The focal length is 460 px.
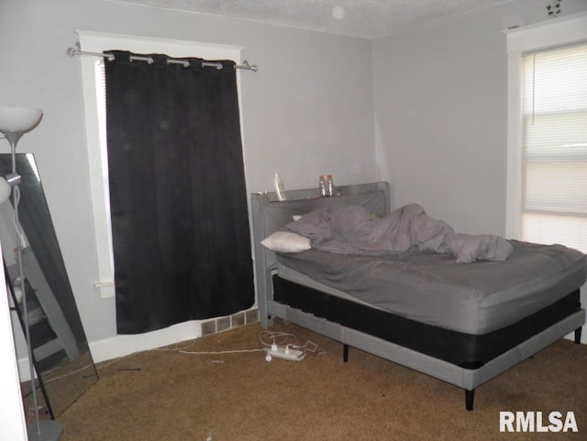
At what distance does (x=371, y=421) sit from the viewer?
2.40m

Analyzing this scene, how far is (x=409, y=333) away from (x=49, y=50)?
2.80m

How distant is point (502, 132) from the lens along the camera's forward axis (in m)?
3.66

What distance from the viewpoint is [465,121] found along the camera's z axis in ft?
12.8

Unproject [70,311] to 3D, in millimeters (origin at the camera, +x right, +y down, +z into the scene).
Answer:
(-1392, 569, 2883)

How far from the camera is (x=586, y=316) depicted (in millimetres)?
3184

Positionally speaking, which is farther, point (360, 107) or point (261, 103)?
point (360, 107)

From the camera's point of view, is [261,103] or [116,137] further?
[261,103]

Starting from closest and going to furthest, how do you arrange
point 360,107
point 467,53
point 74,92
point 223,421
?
point 223,421 < point 74,92 < point 467,53 < point 360,107

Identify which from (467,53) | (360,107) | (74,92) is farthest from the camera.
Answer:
(360,107)

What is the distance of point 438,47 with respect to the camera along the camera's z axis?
3.99 metres

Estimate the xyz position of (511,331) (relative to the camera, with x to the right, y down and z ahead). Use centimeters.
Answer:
(119, 60, 253)

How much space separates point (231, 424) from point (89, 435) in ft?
2.40

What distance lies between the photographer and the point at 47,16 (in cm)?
289

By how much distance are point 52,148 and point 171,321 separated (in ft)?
4.65

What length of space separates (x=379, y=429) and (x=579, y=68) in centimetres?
275

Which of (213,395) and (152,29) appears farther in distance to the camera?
(152,29)

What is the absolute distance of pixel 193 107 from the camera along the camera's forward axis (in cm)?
337

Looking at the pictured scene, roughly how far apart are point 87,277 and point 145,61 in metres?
1.53

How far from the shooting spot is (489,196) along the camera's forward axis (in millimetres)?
3789

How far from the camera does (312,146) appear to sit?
166 inches

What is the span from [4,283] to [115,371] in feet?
7.99

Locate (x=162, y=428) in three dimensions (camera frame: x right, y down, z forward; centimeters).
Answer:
(-68, 109, 242)
